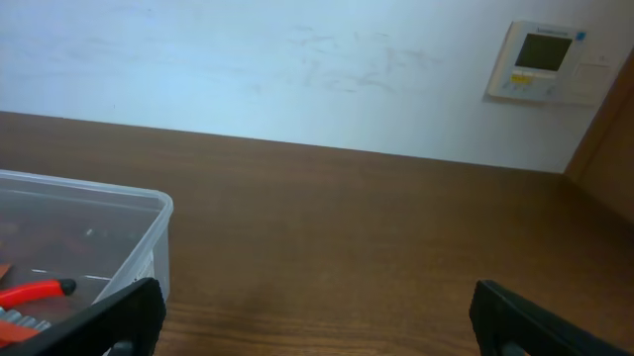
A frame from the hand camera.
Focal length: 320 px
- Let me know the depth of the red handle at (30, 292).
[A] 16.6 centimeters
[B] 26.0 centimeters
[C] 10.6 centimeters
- B
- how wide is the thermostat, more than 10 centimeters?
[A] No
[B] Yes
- B
